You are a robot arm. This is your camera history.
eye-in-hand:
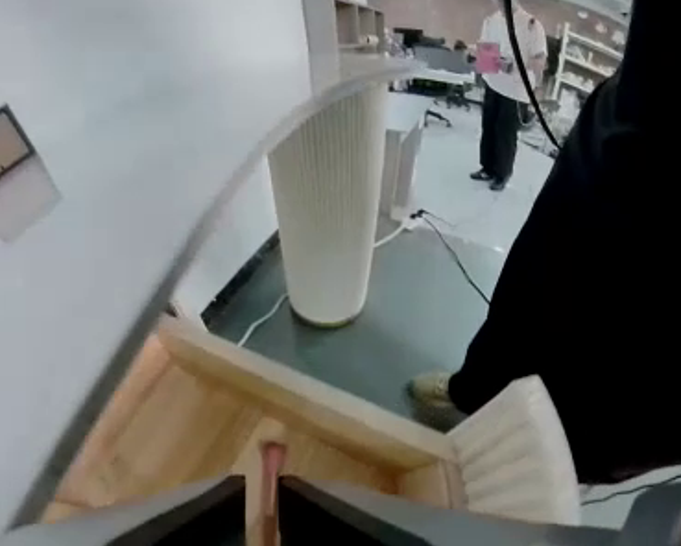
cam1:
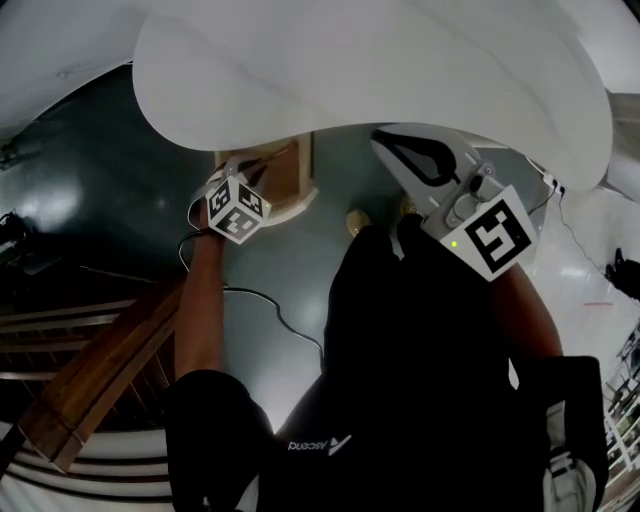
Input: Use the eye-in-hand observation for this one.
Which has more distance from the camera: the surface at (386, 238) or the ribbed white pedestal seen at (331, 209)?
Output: the surface at (386, 238)
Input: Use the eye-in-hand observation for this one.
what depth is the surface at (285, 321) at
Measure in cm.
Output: 94.1 cm
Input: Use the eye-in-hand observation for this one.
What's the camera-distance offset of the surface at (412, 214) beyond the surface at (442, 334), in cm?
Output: 52.5 cm
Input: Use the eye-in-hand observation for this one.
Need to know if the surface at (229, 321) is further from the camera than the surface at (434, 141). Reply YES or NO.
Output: NO
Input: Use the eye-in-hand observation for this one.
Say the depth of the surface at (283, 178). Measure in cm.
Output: 67.9 cm
